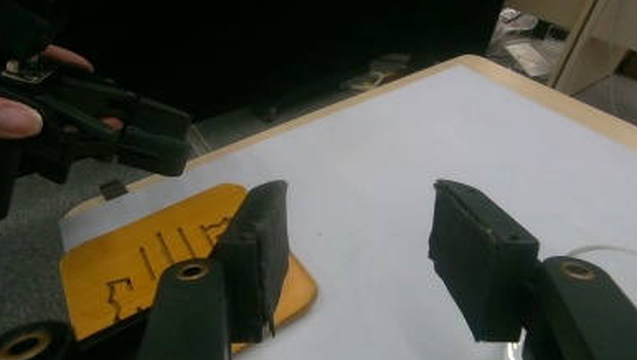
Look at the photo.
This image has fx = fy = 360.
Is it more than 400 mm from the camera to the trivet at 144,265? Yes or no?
no
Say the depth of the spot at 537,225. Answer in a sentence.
Its depth is about 294 mm.
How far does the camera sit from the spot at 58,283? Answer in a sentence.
Its depth is about 1072 mm.
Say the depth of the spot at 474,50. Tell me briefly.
Looks like 1366 mm.
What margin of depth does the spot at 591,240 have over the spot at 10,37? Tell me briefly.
Roughly 76 mm.
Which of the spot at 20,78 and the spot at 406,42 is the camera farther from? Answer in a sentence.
The spot at 406,42 is farther.
